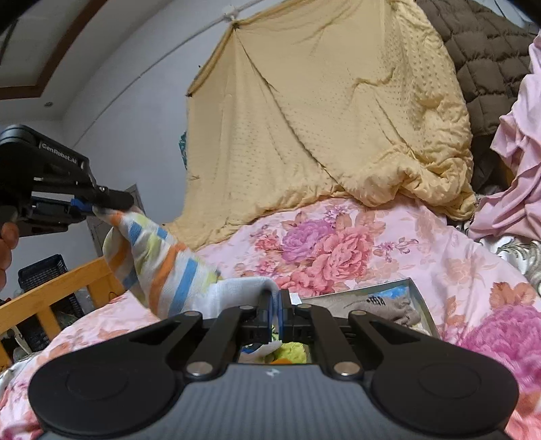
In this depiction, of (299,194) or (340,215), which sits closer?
(340,215)

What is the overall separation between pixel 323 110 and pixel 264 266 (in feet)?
1.915

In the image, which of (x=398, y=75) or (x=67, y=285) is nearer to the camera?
(x=67, y=285)

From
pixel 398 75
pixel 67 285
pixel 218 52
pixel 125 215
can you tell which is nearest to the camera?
pixel 125 215

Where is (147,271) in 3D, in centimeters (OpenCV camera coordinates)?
(-9.6, 2.8, 17.3)

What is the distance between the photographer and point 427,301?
31.6cm

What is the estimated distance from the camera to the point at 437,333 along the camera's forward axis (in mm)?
209

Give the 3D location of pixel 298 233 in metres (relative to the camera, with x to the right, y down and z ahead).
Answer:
(0.061, -0.004, 0.614)

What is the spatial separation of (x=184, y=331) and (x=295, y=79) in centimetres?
100.9

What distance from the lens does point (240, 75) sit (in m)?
0.931

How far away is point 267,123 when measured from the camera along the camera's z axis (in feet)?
2.851

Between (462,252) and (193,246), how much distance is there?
2.327 feet

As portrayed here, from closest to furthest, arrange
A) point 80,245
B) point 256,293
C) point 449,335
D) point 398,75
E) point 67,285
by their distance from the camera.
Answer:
point 256,293 < point 449,335 < point 67,285 < point 398,75 < point 80,245

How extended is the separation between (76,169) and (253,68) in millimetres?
1054

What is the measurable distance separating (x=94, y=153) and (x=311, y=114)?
6.023ft

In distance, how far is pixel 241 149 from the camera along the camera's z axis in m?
0.850

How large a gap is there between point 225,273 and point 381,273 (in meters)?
0.360

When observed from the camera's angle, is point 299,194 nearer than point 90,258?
Yes

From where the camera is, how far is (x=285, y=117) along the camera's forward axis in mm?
829

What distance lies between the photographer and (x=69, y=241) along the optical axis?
1818mm

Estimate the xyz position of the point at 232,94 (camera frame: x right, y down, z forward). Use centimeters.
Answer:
(-17.9, -61.0, 96.2)

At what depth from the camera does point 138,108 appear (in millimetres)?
1336

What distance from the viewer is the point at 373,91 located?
0.715 m
